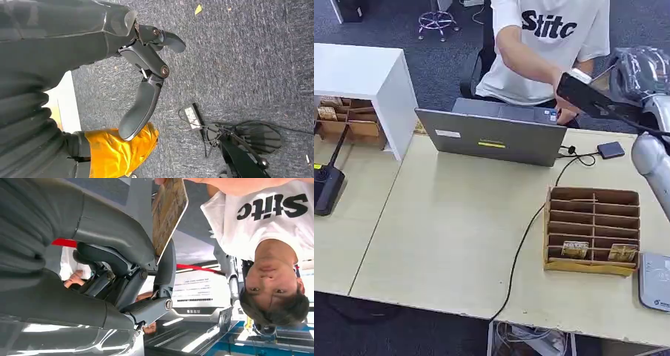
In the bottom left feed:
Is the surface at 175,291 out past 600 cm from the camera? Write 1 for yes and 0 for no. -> 1
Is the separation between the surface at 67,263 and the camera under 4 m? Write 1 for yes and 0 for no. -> 1
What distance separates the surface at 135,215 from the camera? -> Close to 1.381 m.
